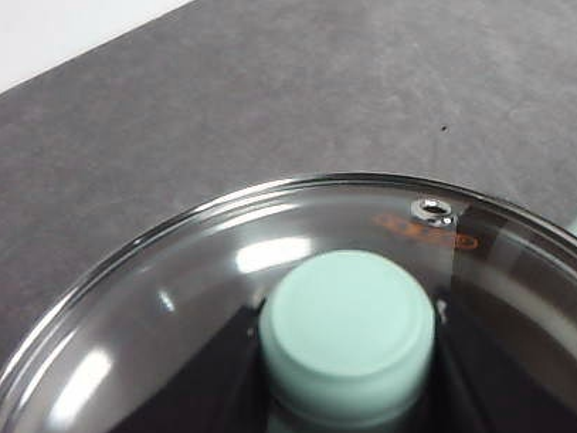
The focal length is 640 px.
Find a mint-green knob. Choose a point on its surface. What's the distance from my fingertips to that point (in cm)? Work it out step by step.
Where the fingertips would meet: pixel (353, 313), depth: about 12.3 cm
Mint-green knob: pixel (348, 320), depth: about 10.9 cm
Forward = object depth - fingertip depth = 10.9 - 12.3 = -1.4 cm
Right of the fingertips: about -0.1 cm
Down from the fingertips: about -0.2 cm
Distance = sqrt(forward^2 + right^2 + down^2) = sqrt((-1.4)^2 + (-0.1)^2 + (-0.2)^2) = 1.4 cm
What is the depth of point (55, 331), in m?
0.160
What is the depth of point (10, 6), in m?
0.471
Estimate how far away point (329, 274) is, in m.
0.118
